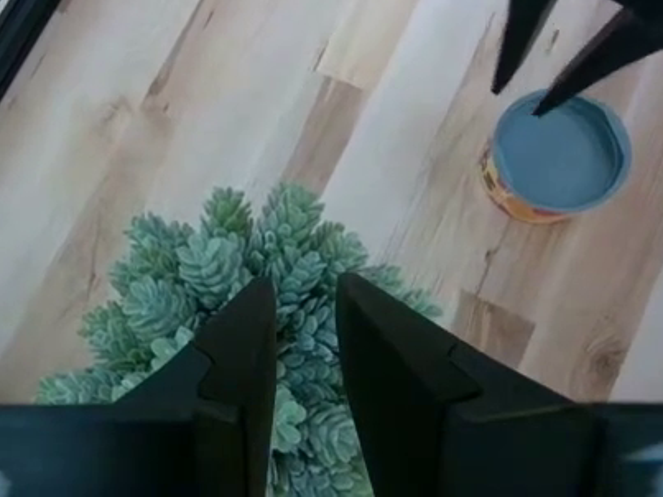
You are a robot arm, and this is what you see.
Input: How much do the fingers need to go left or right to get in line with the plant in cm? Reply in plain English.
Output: Looks like 3.3 centimetres to the left.
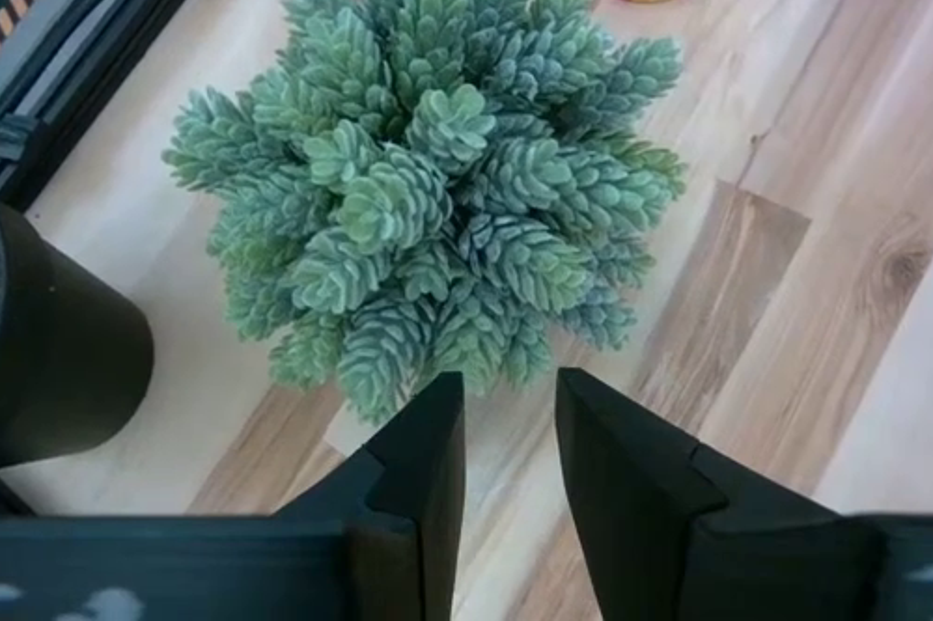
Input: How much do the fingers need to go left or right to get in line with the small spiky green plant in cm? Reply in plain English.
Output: Looks like 1.4 centimetres to the left.
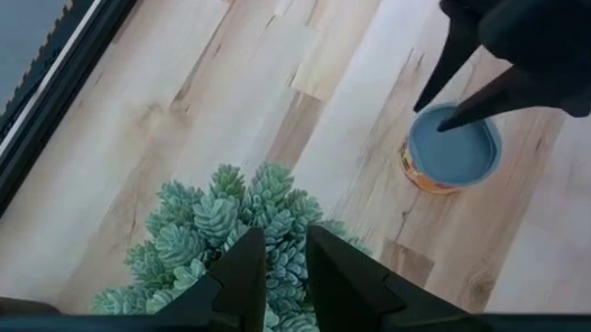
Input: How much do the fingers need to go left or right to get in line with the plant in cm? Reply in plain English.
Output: Looks like 3.6 centimetres to the left.
